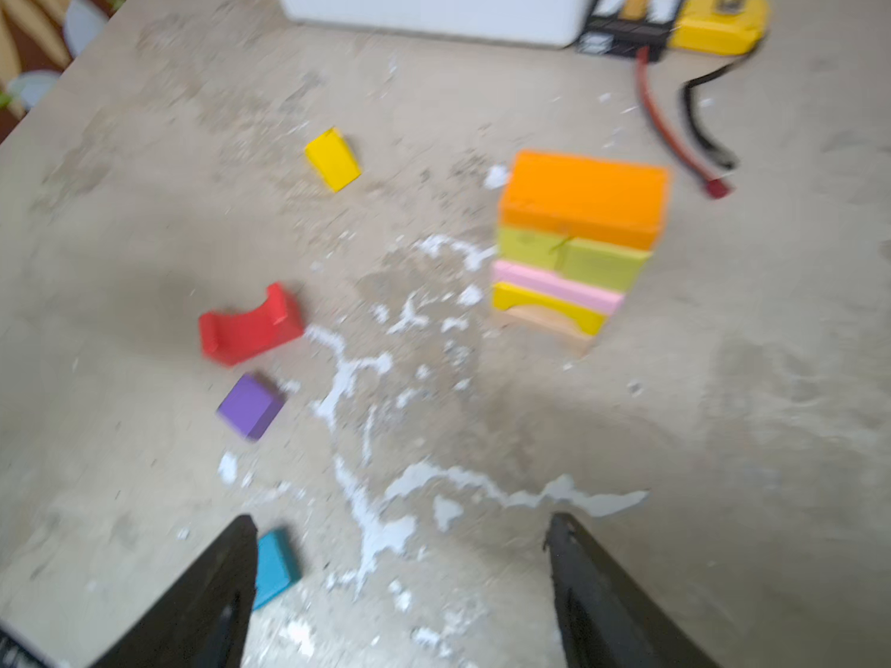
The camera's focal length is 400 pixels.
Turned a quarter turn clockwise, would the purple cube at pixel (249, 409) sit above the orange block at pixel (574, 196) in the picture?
Yes.

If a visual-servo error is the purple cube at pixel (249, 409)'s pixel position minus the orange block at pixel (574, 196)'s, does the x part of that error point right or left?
Left.

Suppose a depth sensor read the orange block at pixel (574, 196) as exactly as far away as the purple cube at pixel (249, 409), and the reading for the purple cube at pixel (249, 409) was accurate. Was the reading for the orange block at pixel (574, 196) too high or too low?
Too high.

